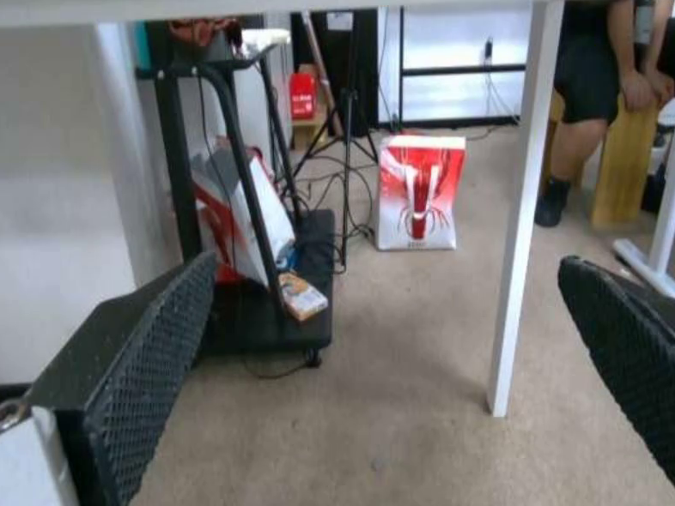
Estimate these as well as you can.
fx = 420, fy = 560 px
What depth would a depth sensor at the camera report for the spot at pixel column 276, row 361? 112.1 centimetres
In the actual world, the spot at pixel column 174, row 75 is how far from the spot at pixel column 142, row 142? 15.6 centimetres
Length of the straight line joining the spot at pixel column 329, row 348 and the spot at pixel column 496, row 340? 45.9 centimetres
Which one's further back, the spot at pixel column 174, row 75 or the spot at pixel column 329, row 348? The spot at pixel column 329, row 348
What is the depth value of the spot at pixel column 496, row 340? 86.0 centimetres
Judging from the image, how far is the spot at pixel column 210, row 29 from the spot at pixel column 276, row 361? 63.0 centimetres
